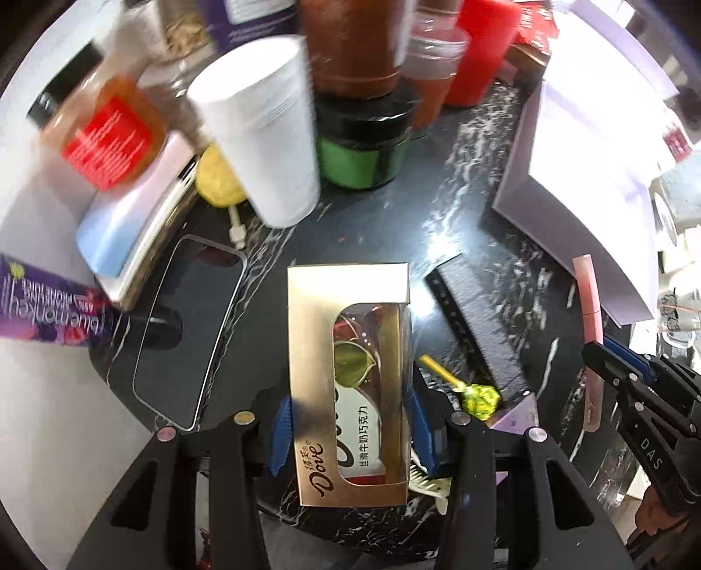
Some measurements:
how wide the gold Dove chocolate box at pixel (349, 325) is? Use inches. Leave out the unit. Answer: 1.7
